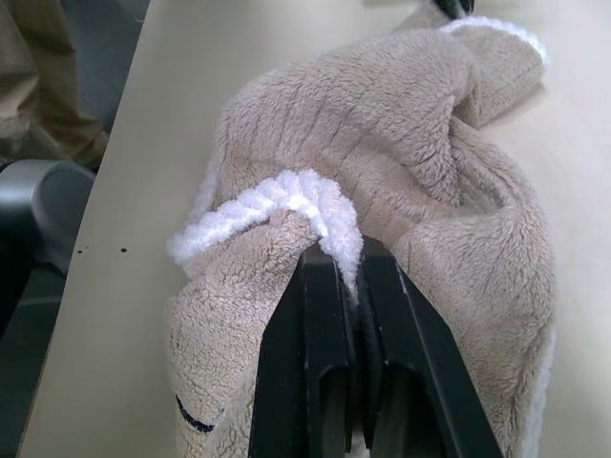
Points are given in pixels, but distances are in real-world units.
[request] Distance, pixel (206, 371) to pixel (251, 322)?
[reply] approximately 18 mm
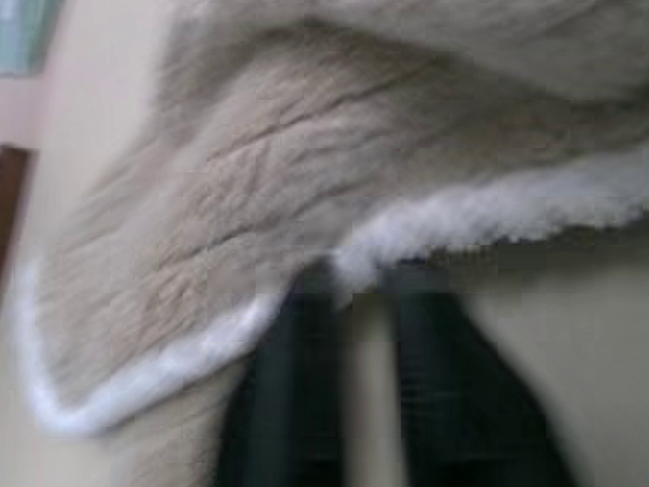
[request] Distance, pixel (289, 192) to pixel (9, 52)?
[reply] approximately 432 mm
